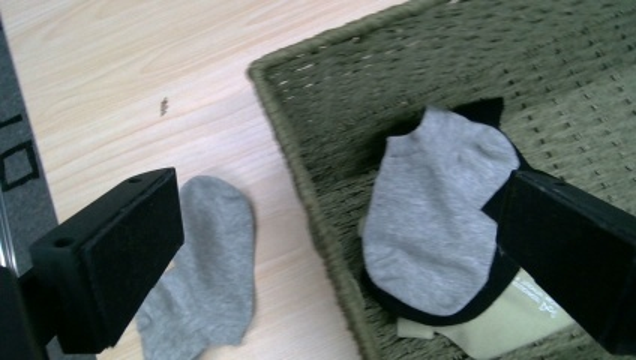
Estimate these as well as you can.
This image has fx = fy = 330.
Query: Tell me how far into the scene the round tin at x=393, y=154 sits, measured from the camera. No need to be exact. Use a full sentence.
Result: I don't see any round tin in this image.
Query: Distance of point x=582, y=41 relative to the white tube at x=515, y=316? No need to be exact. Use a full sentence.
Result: This photo doesn't show any white tube.
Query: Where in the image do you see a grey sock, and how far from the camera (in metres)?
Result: x=206, y=273, 0.24 meters
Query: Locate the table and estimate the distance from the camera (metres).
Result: x=113, y=68, 0.28 meters
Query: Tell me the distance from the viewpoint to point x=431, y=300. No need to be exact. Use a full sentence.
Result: The camera sees point x=431, y=300 at a depth of 0.20 meters.
